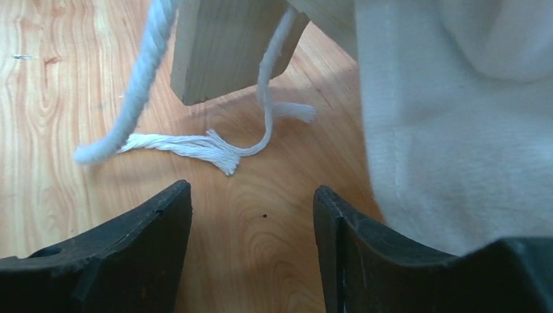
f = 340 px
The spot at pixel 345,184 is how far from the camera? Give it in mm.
197 mm.
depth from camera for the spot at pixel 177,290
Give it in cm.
13.3 cm.
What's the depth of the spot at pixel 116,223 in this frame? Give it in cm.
9.9 cm.
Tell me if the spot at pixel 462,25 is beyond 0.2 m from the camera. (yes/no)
No.
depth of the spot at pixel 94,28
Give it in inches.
8.6 in.
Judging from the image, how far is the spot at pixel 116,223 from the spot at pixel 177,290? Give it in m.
0.048 m.
